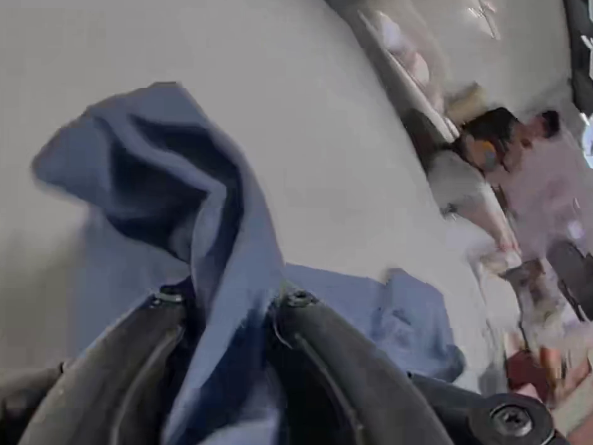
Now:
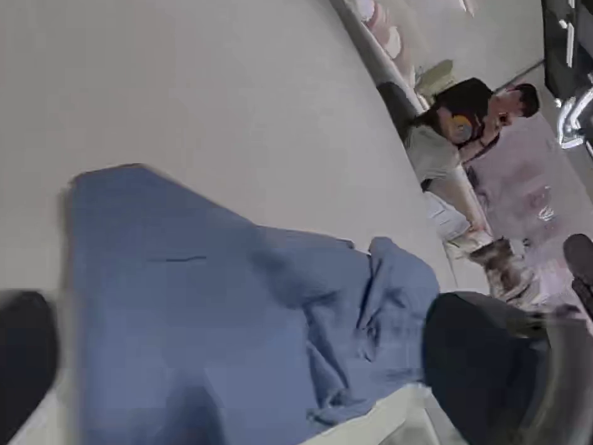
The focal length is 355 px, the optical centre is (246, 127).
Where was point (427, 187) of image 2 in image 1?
[452, 212]
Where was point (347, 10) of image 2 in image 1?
[372, 42]
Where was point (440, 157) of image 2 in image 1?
[466, 182]
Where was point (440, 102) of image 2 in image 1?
[466, 131]
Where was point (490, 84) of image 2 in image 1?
[513, 110]
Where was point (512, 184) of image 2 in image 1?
[542, 202]
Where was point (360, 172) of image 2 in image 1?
[378, 212]
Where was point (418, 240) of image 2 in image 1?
[433, 270]
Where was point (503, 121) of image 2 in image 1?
[526, 145]
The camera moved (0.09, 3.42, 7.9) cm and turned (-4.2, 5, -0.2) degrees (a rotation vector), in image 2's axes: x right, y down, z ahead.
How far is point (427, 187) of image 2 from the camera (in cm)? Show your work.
In image 1: (452, 212)
Lens distortion: too large to triangulate
Depth ~ 176.5 cm
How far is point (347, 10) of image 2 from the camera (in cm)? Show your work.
In image 1: (372, 42)
Lens distortion: too large to triangulate
Depth ~ 266.5 cm
